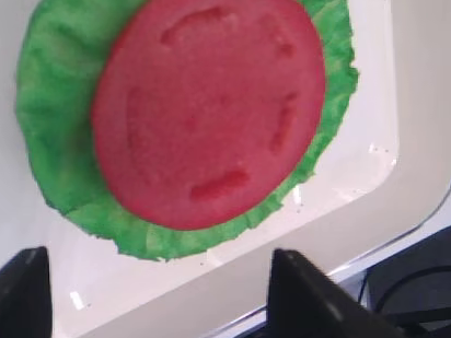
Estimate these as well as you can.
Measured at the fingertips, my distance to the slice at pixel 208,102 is 6.5 cm.
